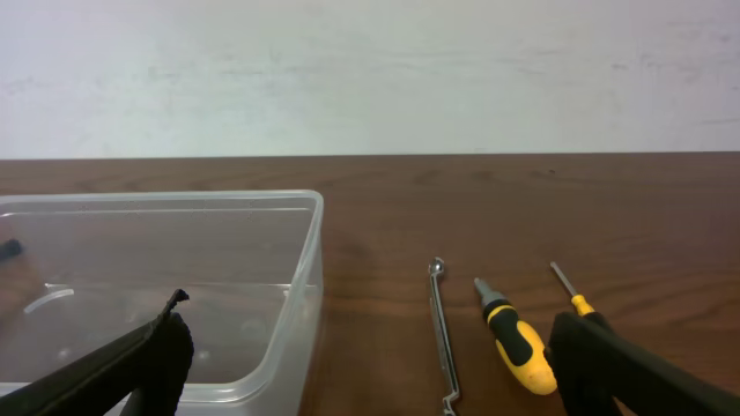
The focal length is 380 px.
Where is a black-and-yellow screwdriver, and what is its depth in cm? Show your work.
Pixel: (520, 344)
Edge pixels: (496, 344), (531, 327)
Size in pixels = sqrt((531 - 496)^2 + (344 - 327)^2) = 39 px
Physical size ≈ 2.7 cm
Distance = focal length * physical size / size in pixels = 380 * 2.7 / 39 = 26.3 cm
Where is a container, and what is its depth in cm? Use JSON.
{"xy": [119, 247], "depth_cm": 34.8}
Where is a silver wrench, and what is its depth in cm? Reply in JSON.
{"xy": [437, 265], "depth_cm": 37.1}
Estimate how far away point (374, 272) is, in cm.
37.0
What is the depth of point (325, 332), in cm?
30.9
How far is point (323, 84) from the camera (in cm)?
55.8
